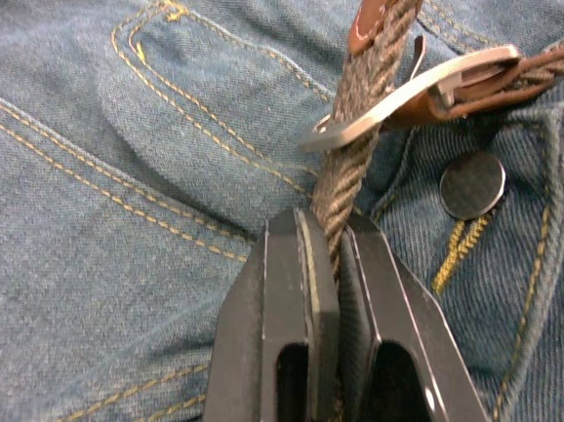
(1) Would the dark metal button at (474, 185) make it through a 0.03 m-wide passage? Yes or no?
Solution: Yes
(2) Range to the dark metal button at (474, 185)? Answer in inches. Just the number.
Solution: 3.4
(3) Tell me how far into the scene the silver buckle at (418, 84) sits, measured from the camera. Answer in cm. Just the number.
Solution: 7.4
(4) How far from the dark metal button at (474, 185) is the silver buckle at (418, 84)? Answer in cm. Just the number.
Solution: 2.8
